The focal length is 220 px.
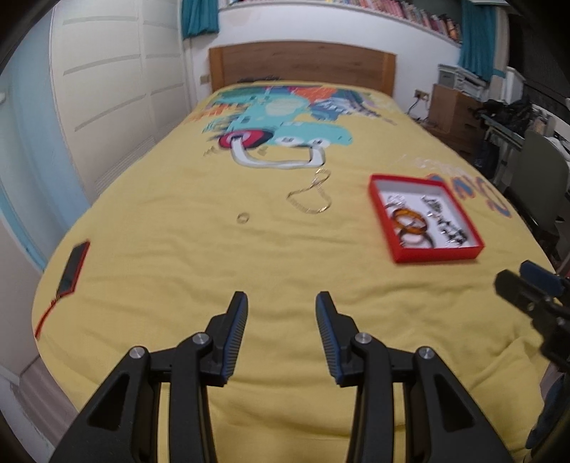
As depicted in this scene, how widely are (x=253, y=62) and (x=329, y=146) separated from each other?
144.9cm

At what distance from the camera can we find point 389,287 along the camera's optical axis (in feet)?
0.924

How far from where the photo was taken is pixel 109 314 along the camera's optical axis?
25.6 centimetres

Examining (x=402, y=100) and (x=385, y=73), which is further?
(x=402, y=100)

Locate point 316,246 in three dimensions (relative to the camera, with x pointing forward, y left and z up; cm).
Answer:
(34.3, -5.5, -1.0)

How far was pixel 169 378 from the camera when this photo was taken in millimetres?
64

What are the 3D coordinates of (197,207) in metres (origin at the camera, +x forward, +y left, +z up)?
(0.420, 0.172, 0.067)

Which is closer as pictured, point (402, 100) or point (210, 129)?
point (210, 129)

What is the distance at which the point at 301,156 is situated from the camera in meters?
0.545

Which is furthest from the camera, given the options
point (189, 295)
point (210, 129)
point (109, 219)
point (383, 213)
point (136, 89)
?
point (136, 89)

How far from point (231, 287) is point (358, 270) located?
7.35 inches

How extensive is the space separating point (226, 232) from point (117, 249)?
244mm

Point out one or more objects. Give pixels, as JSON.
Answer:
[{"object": "chain", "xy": [313, 199]}]

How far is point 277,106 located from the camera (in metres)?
1.038

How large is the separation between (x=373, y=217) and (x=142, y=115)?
142.7 cm

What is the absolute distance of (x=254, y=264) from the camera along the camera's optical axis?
32.3 centimetres

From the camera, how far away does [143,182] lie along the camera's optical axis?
53.6 centimetres

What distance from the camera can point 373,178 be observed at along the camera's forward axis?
42.6 centimetres
